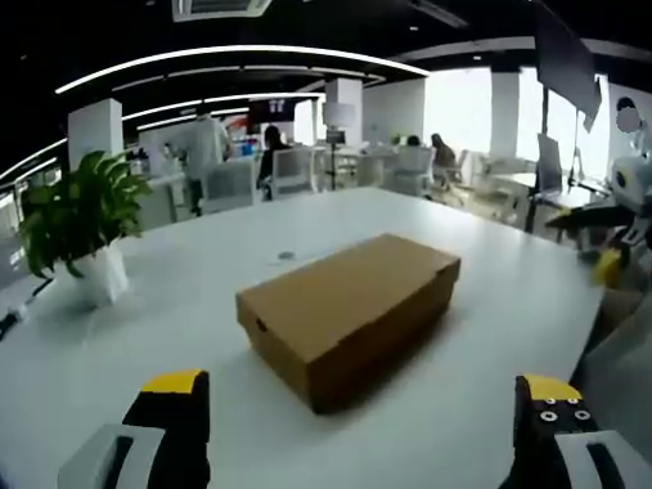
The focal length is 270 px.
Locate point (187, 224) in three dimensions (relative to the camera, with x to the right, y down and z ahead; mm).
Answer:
(-547, -78, 968)

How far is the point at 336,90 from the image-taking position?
5127mm

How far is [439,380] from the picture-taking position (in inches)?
11.25

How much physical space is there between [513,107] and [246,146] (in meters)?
5.010

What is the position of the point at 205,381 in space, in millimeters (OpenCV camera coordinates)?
(-54, 58, 99)

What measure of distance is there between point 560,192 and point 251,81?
6.472m

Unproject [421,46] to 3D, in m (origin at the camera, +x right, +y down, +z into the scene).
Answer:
(1.451, -3.322, 3.456)

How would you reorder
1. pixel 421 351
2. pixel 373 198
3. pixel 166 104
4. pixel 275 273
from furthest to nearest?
pixel 166 104 → pixel 373 198 → pixel 275 273 → pixel 421 351

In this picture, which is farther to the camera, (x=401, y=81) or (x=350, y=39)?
(x=401, y=81)

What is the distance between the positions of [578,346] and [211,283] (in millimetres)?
702

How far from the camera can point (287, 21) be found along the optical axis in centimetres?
286.2

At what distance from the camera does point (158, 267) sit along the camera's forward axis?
638 millimetres

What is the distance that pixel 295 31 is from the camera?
322.9 cm

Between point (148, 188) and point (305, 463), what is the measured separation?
2.246 feet

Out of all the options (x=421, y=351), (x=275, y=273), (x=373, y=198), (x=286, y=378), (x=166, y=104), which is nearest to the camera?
(x=286, y=378)

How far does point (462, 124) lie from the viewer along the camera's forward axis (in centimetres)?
425.1

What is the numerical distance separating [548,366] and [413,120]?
573.5 centimetres

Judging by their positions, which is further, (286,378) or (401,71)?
(401,71)

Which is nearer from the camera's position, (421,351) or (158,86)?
(421,351)

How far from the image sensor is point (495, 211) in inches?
130.50

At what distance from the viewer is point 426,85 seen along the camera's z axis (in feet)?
15.147

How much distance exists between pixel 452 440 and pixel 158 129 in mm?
7275

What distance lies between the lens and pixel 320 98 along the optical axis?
5714 mm
